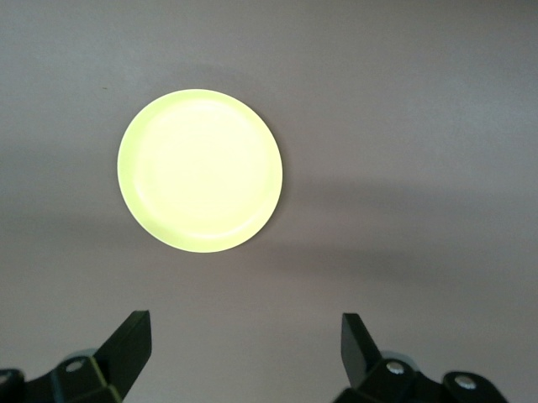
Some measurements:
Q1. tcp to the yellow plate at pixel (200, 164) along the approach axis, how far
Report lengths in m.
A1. approx. 0.218 m

